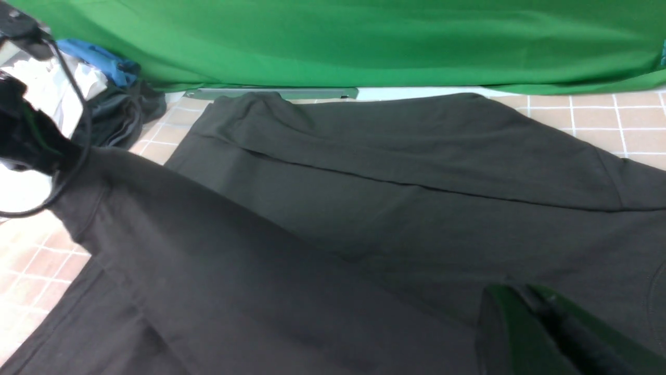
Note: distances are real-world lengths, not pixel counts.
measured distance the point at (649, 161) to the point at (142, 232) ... 0.491 metres
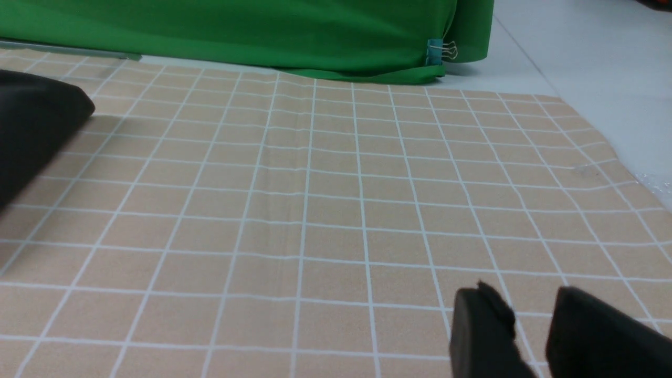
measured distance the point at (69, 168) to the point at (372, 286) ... 0.274 metres
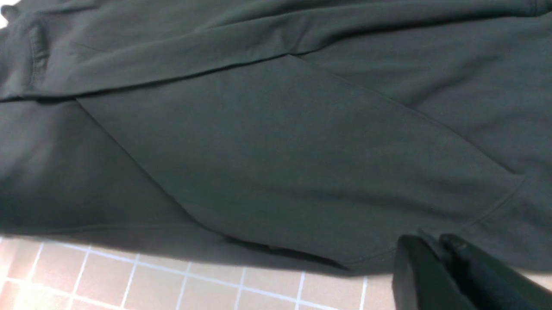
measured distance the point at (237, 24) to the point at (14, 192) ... 0.273 metres
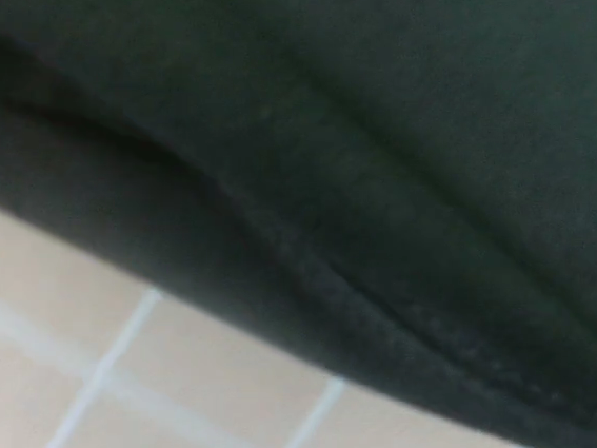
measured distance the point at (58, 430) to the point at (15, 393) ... 0.013 metres
